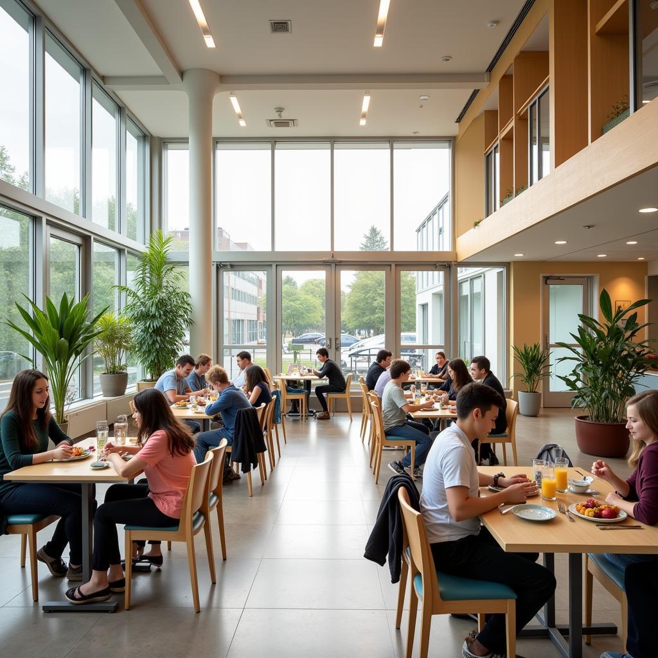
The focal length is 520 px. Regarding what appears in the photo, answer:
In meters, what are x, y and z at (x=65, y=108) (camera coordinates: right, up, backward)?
(-3.63, 3.05, -7.15)

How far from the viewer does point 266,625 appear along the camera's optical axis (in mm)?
2768

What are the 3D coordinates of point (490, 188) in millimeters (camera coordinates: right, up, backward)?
(2870, 2493, -9195)

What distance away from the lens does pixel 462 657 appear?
98.7 inches

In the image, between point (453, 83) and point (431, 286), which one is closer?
point (453, 83)

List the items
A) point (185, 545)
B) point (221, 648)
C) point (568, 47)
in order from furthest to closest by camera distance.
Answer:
point (568, 47), point (185, 545), point (221, 648)

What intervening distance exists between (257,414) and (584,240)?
18.4 feet

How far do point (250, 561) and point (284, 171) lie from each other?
8884 mm

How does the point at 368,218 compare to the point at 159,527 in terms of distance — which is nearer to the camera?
the point at 159,527

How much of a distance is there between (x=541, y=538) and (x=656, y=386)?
23.9ft

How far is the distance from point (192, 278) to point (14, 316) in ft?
10.9

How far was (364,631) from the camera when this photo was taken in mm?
2717

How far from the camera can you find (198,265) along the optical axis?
8734 millimetres

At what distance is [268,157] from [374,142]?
2.24 meters

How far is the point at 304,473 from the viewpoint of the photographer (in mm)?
5758

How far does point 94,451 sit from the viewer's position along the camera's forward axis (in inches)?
139

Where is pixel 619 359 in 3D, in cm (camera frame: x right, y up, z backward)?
(352, -37, -627)

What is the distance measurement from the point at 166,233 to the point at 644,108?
918 cm

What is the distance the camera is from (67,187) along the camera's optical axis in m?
7.10

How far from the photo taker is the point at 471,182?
34.0ft

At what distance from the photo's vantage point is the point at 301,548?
3775mm

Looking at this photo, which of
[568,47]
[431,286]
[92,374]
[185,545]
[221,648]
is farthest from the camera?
[431,286]
